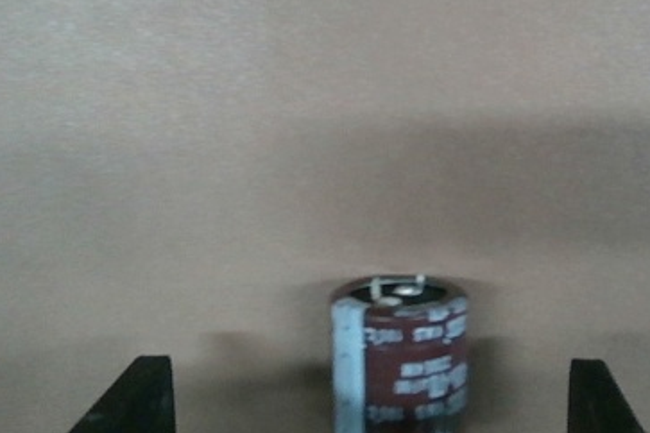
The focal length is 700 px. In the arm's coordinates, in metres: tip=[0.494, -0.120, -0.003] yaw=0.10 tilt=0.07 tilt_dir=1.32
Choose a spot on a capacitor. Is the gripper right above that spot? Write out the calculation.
Capacitor: at (398, 324)
Going straight down, the gripper lands at: (370, 398)
Error right in the image ≈ 0.007 m
Error up in the image ≈ 0.024 m
Image right, in the arm's axes = (cos(yaw), sin(yaw)) = (cos(0.10), sin(0.10)) = (0.995, 0.100)
Image up, in the arm's axes = (-sin(yaw), cos(yaw)) = (-0.100, 0.995)
Move = error right × image right + error up × image up = 0.007 × (0.995, 0.100) + 0.024 × (-0.100, 0.995) = (0.005, 0.025) m
Goal = tip + move = (0.494, -0.120) + (0.005, 0.025) = (0.499, -0.095) m
Length of the move = √(0.005² + 0.025²) = 0.025 m
Lined up (within 0.02 m)? 0.025 ≥ 0.02, so no
